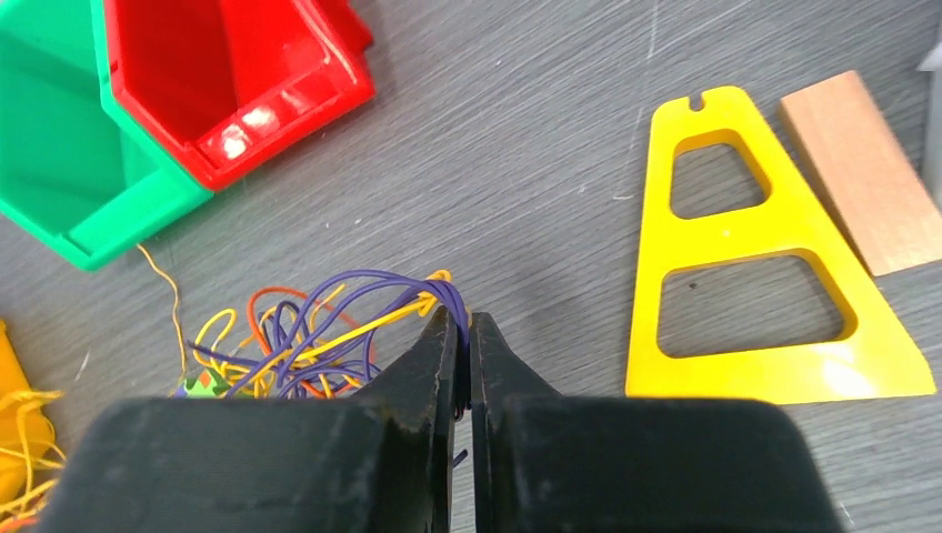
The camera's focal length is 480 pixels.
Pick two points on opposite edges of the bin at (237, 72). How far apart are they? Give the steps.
True size: about 13.5 cm
Opposite edges: (113, 95), (371, 95)
Size in the image = 371 - 113 = 258 px
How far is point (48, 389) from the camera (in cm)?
36.4
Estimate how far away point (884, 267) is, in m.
0.164
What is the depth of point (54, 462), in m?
0.343
